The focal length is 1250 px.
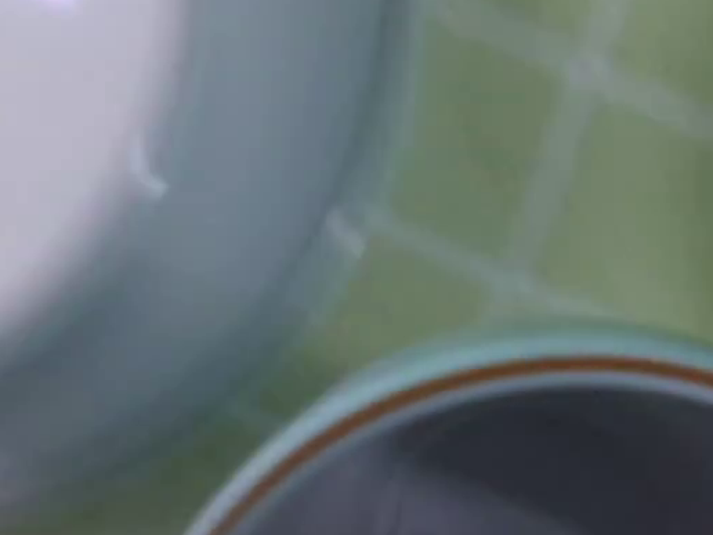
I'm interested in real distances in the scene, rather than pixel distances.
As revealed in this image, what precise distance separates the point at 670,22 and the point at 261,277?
3.23 inches

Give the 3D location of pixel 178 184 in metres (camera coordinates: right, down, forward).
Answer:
(-0.028, -0.013, 0.202)

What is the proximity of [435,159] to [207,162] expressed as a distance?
3.8 cm

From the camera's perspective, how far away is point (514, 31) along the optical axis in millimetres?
215

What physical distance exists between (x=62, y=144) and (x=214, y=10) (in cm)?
3.3

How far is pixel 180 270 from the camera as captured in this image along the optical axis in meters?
0.207

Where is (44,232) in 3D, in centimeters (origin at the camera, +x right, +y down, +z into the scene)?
(-5.1, -0.6, 20.8)

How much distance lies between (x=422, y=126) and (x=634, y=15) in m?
0.041

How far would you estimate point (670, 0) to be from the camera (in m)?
0.214

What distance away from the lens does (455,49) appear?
0.217m

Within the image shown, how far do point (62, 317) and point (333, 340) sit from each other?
44 millimetres

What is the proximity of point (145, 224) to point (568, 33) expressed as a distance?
0.078 m

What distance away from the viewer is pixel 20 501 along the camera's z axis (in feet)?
0.685

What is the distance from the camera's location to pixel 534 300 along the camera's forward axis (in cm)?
20.8

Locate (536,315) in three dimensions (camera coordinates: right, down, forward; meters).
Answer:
(0.030, 0.008, 0.205)

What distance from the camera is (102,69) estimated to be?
0.208 meters

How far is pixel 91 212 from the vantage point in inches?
8.16

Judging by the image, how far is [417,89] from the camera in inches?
8.54
